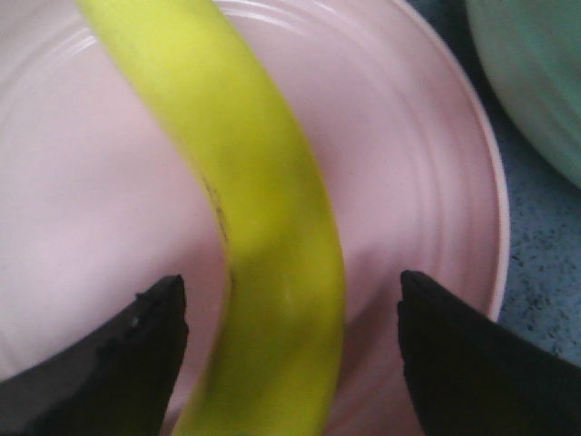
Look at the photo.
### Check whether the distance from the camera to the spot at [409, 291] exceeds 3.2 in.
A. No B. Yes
B

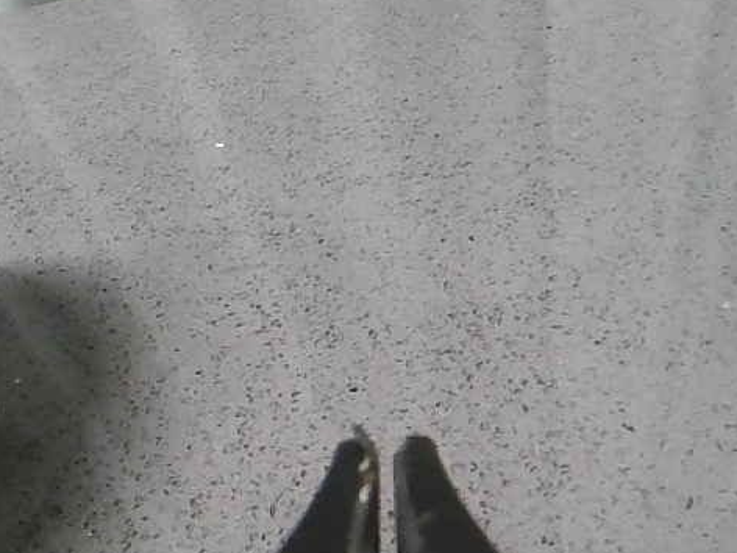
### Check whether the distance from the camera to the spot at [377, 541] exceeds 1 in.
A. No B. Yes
B

